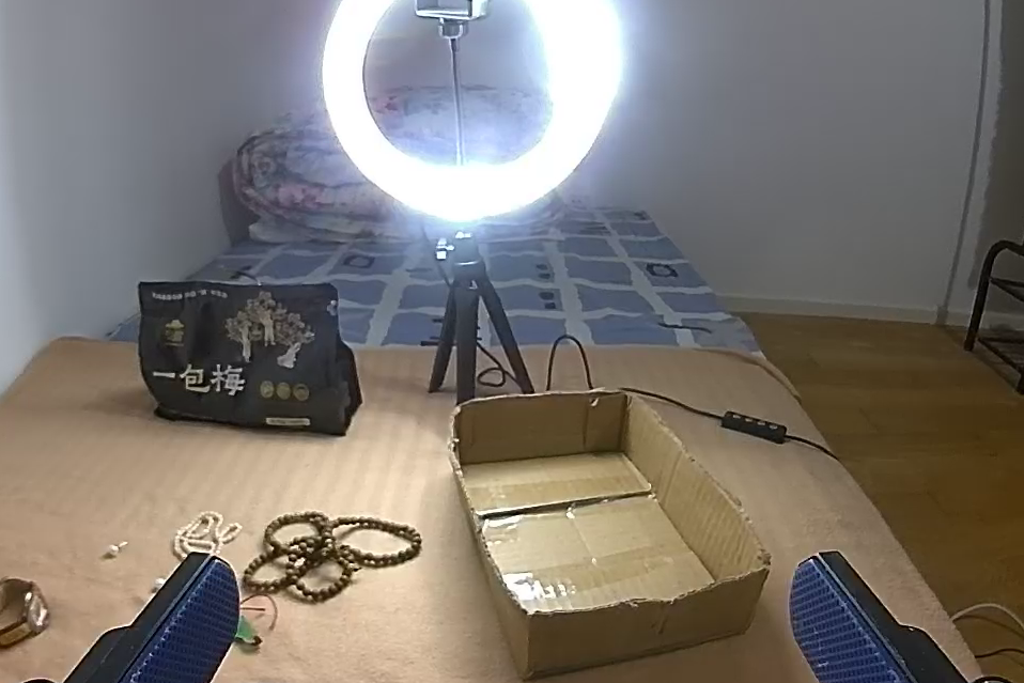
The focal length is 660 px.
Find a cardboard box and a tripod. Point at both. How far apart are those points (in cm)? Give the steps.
Cardboard box: pixel (614, 550), depth ≈ 47.6 cm
Tripod: pixel (460, 328), depth ≈ 62.2 cm
Gap across the image ≈ 21.5 cm
Depth gap = 62.2 - 47.6 = 14.6 cm
Distance = sqrt(gap across the image^2 + depth gap^2) = sqrt(21.5^2 + 14.6^2) = 26.0 cm
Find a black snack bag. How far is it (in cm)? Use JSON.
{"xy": [228, 353], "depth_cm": 61.8}
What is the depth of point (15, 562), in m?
0.409
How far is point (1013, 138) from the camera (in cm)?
167.9
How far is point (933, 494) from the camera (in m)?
1.086
